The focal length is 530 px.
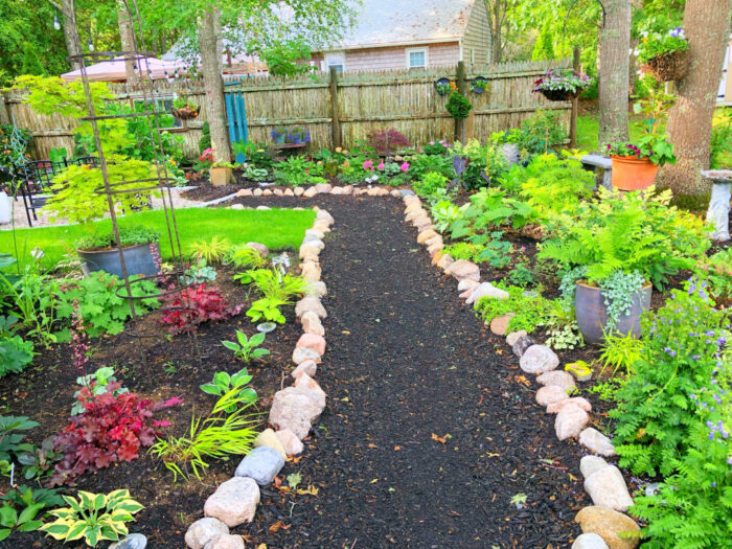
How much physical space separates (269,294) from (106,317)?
1179mm

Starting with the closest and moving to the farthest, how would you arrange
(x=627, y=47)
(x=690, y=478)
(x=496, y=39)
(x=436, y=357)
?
(x=690, y=478)
(x=436, y=357)
(x=627, y=47)
(x=496, y=39)

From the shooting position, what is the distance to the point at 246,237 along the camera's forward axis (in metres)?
5.95

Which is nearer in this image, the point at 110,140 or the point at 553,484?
the point at 553,484

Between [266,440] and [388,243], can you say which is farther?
[388,243]

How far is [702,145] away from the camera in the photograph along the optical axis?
221 inches

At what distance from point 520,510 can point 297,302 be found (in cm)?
242

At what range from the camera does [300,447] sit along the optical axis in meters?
2.75

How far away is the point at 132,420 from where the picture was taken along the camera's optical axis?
2.61m

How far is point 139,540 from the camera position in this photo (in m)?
2.11

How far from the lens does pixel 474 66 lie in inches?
417

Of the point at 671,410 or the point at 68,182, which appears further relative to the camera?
the point at 68,182

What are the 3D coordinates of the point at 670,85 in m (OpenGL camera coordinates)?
(8.47, 5.26, -14.62)

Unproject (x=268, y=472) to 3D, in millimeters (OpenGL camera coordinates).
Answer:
(-465, -940, -2502)

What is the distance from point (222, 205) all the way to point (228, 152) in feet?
7.72

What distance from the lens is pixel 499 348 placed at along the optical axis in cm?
376

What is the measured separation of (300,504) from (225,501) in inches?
13.6

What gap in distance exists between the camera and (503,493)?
8.18 feet

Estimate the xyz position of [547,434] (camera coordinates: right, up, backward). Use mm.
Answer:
(982, -866, -2848)

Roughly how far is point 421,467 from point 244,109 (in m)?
9.20

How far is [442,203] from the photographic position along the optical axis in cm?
625

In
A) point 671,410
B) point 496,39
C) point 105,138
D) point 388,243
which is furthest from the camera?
point 496,39

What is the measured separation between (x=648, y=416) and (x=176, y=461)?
7.52 feet
